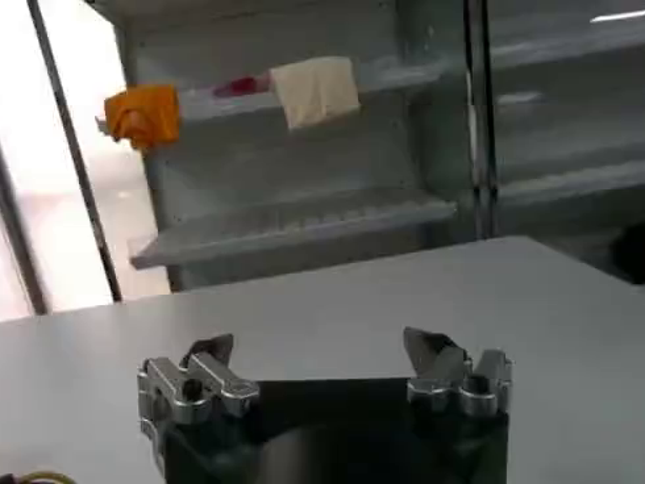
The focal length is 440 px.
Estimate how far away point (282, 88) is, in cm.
110.5
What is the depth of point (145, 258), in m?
1.199
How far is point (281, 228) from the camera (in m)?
1.253
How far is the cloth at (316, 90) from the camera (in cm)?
110.9
